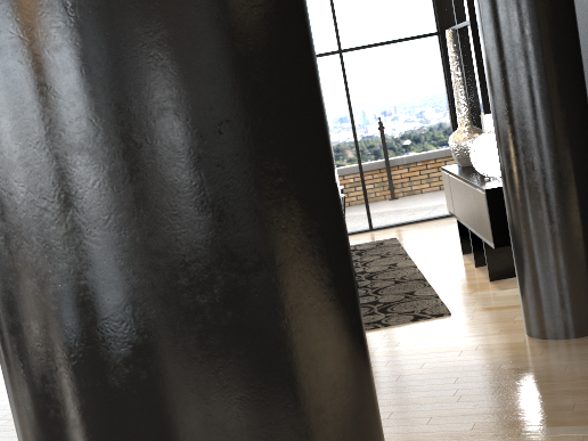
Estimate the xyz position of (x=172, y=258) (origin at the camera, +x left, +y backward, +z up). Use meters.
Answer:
(0.26, -2.14, -0.08)

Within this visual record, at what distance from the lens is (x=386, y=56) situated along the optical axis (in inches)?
440

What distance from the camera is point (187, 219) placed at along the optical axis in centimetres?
214

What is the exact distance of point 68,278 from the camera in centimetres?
212

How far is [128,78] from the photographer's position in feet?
6.86

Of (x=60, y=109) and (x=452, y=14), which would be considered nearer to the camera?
(x=60, y=109)

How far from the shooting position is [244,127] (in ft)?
7.21

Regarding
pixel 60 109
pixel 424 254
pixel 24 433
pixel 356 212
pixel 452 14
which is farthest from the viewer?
pixel 356 212

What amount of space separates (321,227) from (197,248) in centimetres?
34

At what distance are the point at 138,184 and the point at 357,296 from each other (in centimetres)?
67

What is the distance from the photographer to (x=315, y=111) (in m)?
2.37

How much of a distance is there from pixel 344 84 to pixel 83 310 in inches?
364

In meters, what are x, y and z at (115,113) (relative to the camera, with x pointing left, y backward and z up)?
(0.37, -2.09, 0.22)

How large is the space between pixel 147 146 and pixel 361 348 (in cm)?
76

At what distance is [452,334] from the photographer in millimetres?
6345

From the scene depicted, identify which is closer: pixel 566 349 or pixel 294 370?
pixel 294 370

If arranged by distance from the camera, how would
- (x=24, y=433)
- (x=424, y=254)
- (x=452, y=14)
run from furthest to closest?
(x=452, y=14) > (x=424, y=254) > (x=24, y=433)

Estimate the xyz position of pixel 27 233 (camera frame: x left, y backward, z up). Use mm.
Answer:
(559, -2125, -27)

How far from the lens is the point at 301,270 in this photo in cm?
229

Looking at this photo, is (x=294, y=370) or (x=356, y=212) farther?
(x=356, y=212)

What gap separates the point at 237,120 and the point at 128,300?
453 mm

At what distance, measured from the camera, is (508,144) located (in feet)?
18.9

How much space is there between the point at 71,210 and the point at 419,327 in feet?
15.8
